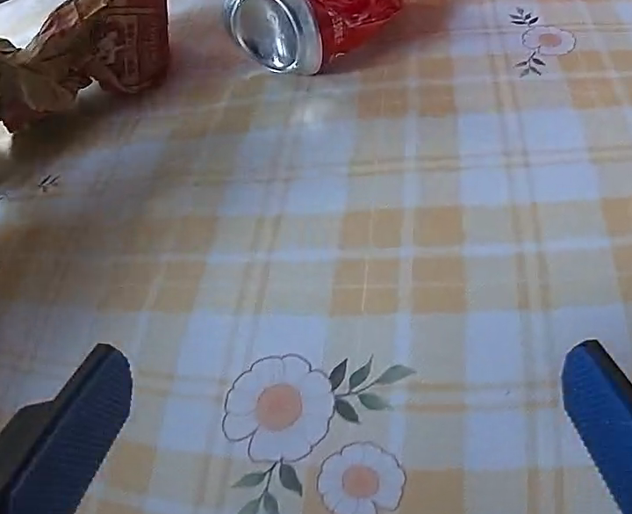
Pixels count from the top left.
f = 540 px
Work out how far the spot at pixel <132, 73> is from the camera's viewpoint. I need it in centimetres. ~30.3cm
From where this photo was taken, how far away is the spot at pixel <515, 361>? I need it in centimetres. ~16.8cm
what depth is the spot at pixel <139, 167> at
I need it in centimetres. ~27.5cm
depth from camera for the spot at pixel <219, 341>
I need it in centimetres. ~20.1cm
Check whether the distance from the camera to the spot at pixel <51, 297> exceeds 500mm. no
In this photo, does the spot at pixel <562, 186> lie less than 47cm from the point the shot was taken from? yes
